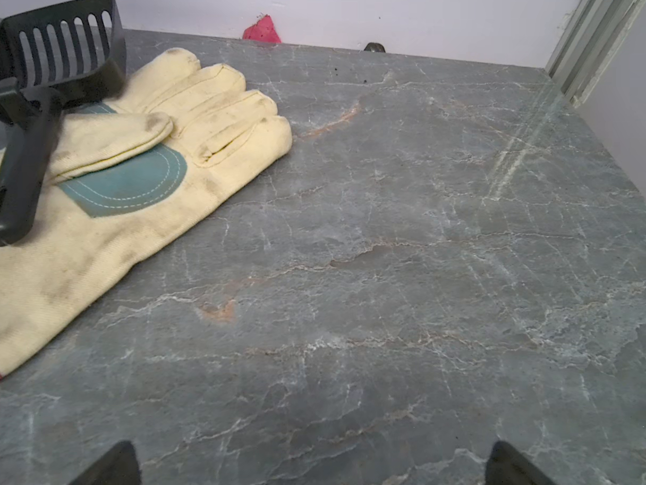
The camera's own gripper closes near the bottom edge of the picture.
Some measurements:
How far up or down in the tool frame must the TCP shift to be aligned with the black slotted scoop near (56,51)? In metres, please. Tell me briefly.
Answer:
It's 0.101 metres up.
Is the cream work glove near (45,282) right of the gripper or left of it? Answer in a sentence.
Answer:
To line up with the cream work glove near (45,282), the gripper must shift left.
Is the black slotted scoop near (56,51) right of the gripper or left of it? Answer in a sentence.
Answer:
To line up with the black slotted scoop near (56,51), the gripper must shift left.
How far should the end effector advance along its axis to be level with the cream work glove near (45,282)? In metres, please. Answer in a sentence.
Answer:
The approach-axis offset between the TCP and the cream work glove near (45,282) is 0.086 metres.
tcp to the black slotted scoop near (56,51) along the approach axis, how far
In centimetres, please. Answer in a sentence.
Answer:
The black slotted scoop near (56,51) lies ahead of the gripper tips, along the gripper axis, by 25.1 centimetres.
